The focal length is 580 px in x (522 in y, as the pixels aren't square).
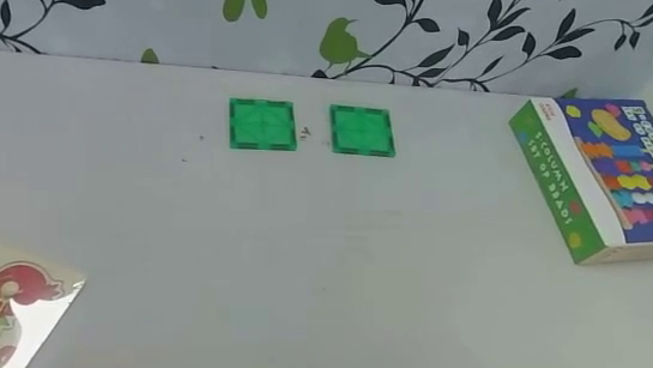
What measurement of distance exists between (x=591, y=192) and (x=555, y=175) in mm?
47

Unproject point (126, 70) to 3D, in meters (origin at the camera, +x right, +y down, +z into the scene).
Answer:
(-0.235, -0.149, 0.662)

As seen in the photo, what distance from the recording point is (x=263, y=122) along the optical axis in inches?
25.59

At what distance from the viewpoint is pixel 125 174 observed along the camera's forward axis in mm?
587

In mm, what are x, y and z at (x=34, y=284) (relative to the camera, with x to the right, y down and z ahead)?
(-251, 94, 501)

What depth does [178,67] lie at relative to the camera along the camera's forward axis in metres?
0.677

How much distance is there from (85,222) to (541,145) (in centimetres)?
51.8

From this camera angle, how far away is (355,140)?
26.63 inches

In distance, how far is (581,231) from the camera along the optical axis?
25.42 inches

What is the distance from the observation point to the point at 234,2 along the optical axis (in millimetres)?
598

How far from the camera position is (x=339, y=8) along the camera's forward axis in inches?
24.72

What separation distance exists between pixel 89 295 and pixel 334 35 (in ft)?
1.315

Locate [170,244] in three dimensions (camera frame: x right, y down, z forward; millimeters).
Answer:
(-149, 62, 554)

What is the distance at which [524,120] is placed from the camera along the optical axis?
2.377 feet

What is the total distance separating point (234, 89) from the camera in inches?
26.73
